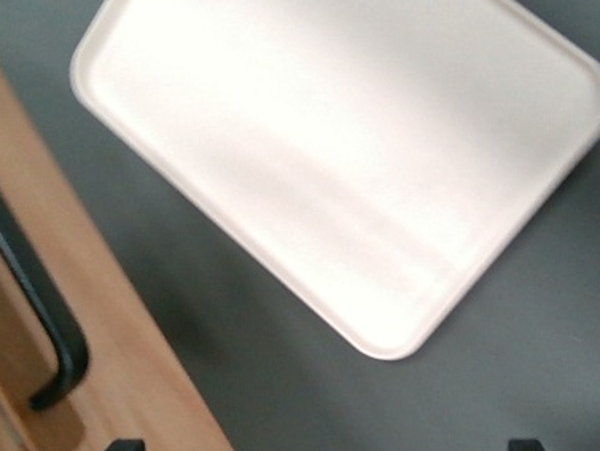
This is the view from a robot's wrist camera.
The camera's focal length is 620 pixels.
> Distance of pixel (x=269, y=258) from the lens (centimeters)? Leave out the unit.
51
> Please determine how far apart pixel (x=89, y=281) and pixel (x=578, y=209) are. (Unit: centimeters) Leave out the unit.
32
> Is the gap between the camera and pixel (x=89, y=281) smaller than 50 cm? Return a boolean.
True
